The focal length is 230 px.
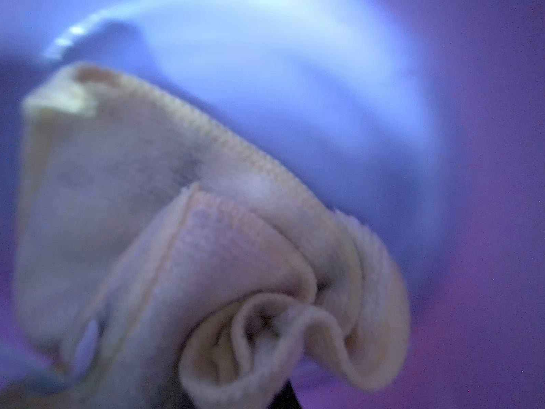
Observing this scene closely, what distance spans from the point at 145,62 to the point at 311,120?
4.8 centimetres

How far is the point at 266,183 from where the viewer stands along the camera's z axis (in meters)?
0.076

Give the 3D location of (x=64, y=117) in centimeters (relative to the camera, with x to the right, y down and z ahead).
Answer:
(-5.9, -2.3, 5.9)

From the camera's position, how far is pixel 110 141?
0.209 feet

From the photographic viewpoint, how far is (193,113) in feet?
0.211

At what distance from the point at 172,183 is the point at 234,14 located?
0.047 meters

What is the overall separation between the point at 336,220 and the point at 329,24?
0.188 ft

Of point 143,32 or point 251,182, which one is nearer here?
point 143,32

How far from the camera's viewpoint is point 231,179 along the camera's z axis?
7.4 cm

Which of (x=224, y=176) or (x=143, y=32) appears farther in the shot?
(x=224, y=176)

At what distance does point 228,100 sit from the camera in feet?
0.208

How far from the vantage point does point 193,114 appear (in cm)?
6.4

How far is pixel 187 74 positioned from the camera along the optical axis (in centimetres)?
5.9

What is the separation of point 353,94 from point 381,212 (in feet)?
0.138

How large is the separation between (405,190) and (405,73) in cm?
3.5

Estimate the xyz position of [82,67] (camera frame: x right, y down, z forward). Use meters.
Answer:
(-0.050, -0.034, 0.056)

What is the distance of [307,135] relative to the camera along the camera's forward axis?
70 millimetres

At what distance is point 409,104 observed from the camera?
0.068 m

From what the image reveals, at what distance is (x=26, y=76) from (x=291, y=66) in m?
0.072

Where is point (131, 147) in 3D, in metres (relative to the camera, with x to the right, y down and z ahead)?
(-0.043, -0.016, 0.065)
